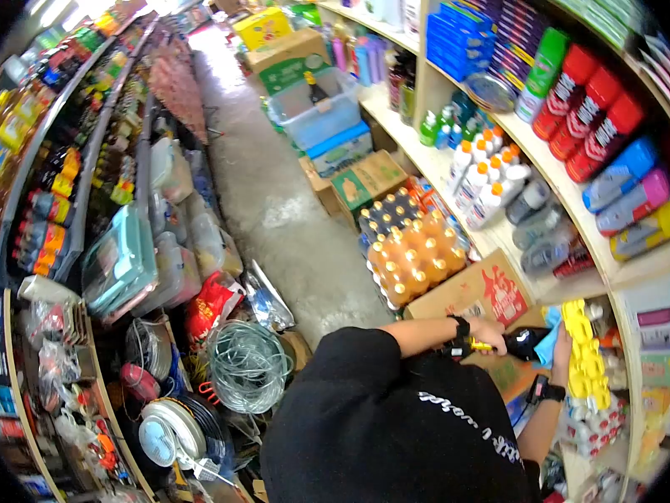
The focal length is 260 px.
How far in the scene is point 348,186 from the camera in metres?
1.04

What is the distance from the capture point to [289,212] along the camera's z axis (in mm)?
1596

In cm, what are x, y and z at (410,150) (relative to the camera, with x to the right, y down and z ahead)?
(27.4, -36.5, 85.6)

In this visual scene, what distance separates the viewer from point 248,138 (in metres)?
1.78

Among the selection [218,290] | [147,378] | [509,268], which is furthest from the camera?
[218,290]

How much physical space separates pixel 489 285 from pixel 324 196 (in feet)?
3.28

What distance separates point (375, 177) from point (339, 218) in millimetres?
476

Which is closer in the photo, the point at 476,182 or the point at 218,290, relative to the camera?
the point at 476,182

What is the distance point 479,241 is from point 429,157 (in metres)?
0.35

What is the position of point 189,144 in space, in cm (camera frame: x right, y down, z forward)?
(-148.3, -108.5, 214.5)

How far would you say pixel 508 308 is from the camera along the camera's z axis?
53.3 cm

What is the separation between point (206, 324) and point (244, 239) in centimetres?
64.9

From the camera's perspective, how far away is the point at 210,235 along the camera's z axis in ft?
4.17

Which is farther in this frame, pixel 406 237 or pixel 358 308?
pixel 358 308

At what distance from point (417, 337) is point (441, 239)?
1.235 ft

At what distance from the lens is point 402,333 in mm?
449

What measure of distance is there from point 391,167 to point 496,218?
513mm

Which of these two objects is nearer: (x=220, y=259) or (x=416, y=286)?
(x=416, y=286)

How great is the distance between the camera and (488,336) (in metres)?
0.47

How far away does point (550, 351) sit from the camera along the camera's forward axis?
15.36 inches

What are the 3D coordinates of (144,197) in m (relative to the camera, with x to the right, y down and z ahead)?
(-0.868, -0.245, 0.914)

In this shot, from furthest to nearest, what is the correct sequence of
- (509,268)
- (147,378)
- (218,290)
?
(218,290) > (147,378) > (509,268)

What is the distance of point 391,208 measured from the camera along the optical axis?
97.4cm
